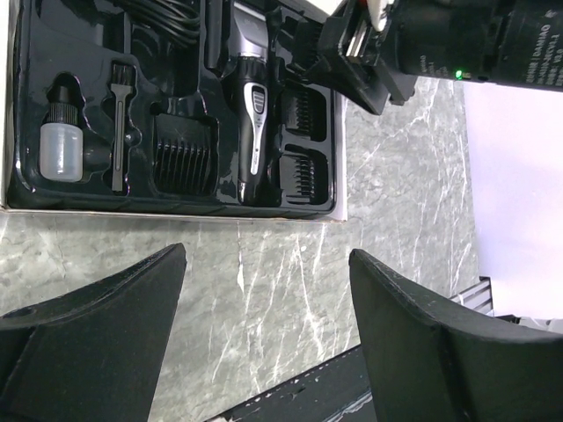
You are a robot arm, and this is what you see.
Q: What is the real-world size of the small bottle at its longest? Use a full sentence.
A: Based on the photo, the length of the small bottle is estimated at 54 mm.
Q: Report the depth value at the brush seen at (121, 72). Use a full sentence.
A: The estimated depth of the brush seen at (121, 72) from the camera is 215 mm.
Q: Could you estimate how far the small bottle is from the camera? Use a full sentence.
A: The depth at the small bottle is 190 mm.
